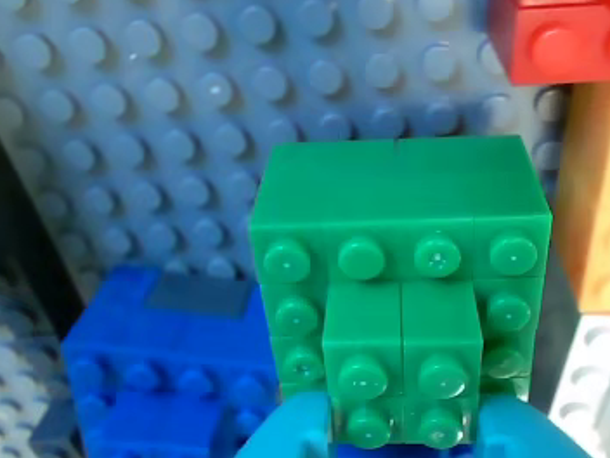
Where along the depth axis is the surface at column 203, row 63, counting from the camera?
Answer: 3.4 inches
What's the range from the camera to the surface at column 194, row 361?
Answer: 3.5 inches
Tell me how far it is between the surface at column 241, row 304 and the surface at column 411, row 98.
Answer: 1.7 inches
Give an estimate of the distance between the surface at column 260, row 96 and the surface at column 203, row 63.
Answer: 0.3 inches
What's the z-distance of the surface at column 411, row 98 from the camera?
Answer: 3.4 inches
How far off is the surface at column 160, row 84 from whoever took this picture?
Answer: 3.5 inches
In this picture, how far from the camera is the surface at column 241, row 304?
Answer: 3.9 inches
